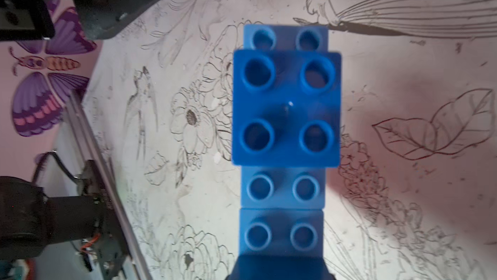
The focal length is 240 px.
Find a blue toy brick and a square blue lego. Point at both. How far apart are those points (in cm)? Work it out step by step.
Blue toy brick: at (272, 186), depth ≈ 8.0 cm
Square blue lego: at (286, 84), depth ≈ 7.3 cm
Offset across the image ≈ 3.0 cm
Depth offset = 8.0 − 7.3 = 0.7 cm
Total distance = √(offset across the image² + depth offset²) = √(3.0² + 0.7²) = 3.1 cm
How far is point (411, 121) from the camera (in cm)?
15.6
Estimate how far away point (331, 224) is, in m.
0.18
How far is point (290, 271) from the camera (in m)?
0.07
